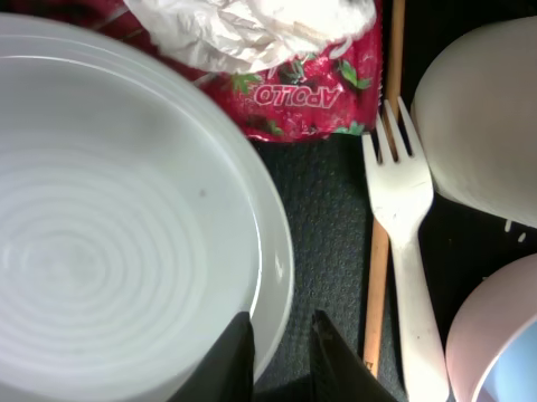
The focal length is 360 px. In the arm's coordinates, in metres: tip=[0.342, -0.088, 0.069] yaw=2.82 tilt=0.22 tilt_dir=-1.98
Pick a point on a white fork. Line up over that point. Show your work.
White fork: pixel (397, 178)
Where the gripper would land: (280, 244)
Offset right in the picture ≈ 0.047 m
Offset up in the picture ≈ 0.030 m
Picture right, in the arm's axes = (cos(yaw), sin(yaw)) = (cos(2.82), sin(2.82)) = (-0.949, 0.316)
Picture up, in the arm's axes = (-sin(yaw), cos(yaw)) = (-0.316, -0.949)
Move = offset right · picture right + offset up · picture up = 0.047 · (-0.949, 0.316) + 0.030 · (-0.316, -0.949) = (-0.054, -0.014) m
Goal = tip + move = (0.342, -0.088) + (-0.054, -0.014) = (0.288, -0.102) m
Length of the move = √((-0.054)² + (-0.014)²) = 0.056 m
Lined up before moving (within 0.02 m)? 0.056 ≥ 0.02, so no
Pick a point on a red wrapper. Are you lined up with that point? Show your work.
Red wrapper: pixel (308, 99)
Where the gripper would land: (280, 244)
Offset right in the picture ≈ 0.010 m
Offset up in the picture ≈ 0.060 m
Picture right, in the arm's axes = (cos(yaw), sin(yaw)) = (cos(2.82), sin(2.82)) = (-0.949, 0.316)
Picture up, in the arm's axes = (-sin(yaw), cos(yaw)) = (-0.316, -0.949)
Move = offset right · picture right + offset up · picture up = 0.010 · (-0.949, 0.316) + 0.060 · (-0.316, -0.949) = (-0.028, -0.054) m
Goal = tip + move = (0.342, -0.088) + (-0.028, -0.054) = (0.314, -0.142) m
Length of the move = √((-0.028)² + (-0.054)²) = 0.061 m
Lined up (within 0.02 m)? 0.061 ≥ 0.02, so no
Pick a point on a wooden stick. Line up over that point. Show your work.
Wooden stick: pixel (394, 68)
Where the gripper would land: (280, 244)
Offset right in the picture ≈ 0.045 m
Offset up in the picture ≈ 0.073 m
Picture right, in the arm's axes = (cos(yaw), sin(yaw)) = (cos(2.82), sin(2.82)) = (-0.949, 0.316)
Picture up, in the arm's axes = (-sin(yaw), cos(yaw)) = (-0.316, -0.949)
Move = offset right · picture right + offset up · picture up = 0.045 · (-0.949, 0.316) + 0.073 · (-0.316, -0.949) = (-0.066, -0.055) m
Goal = tip + move = (0.342, -0.088) + (-0.066, -0.055) = (0.276, -0.143) m
Length of the move = √((-0.066)² + (-0.055)²) = 0.086 m
Lined up before moving (within 0.02 m)? 0.086 ≥ 0.02, so no
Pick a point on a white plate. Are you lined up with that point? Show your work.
White plate: pixel (109, 241)
Where the gripper would land: (280, 244)
Offset right in the picture ≈ -0.073 m
Offset up in the picture ≈ 0.002 m
Picture right, in the arm's axes = (cos(yaw), sin(yaw)) = (cos(2.82), sin(2.82)) = (-0.949, 0.316)
Picture up, in the arm's axes = (-sin(yaw), cos(yaw)) = (-0.316, -0.949)
Move = offset right · picture right + offset up · picture up = -0.073 · (-0.949, 0.316) + 0.002 · (-0.316, -0.949) = (0.069, -0.025) m
Goal = tip + move = (0.342, -0.088) + (0.069, -0.025) = (0.411, -0.113) m
Length of the move = √(0.069² + (-0.025)²) = 0.073 m
Lined up (within 0.02 m)? 0.073 ≥ 0.02, so no
